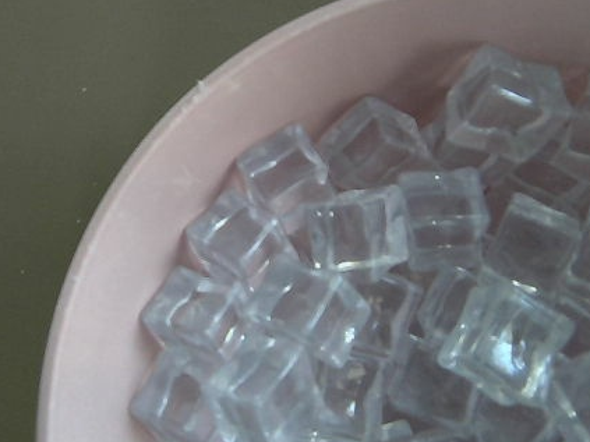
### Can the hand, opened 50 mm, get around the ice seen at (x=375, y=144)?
yep

